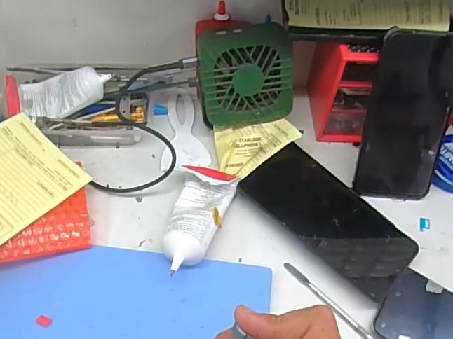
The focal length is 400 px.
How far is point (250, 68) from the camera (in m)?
0.418
